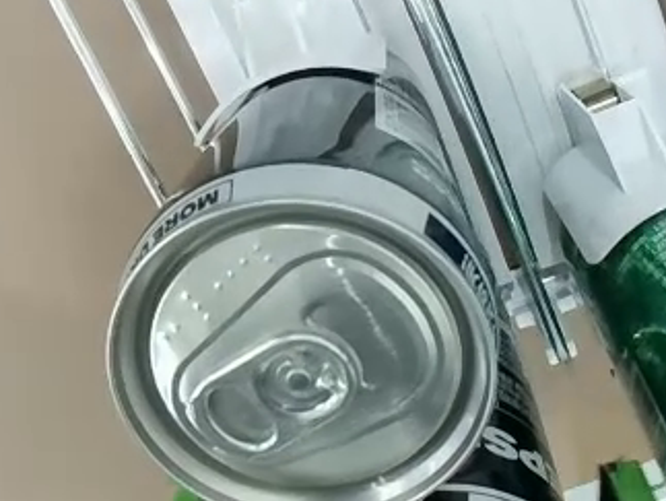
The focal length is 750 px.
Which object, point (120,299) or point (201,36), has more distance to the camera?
Point (201,36)
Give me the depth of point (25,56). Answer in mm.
230 mm
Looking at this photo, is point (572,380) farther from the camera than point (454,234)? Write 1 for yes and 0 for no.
1
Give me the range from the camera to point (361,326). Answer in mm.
97 mm
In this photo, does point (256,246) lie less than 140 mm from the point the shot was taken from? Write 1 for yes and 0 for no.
1
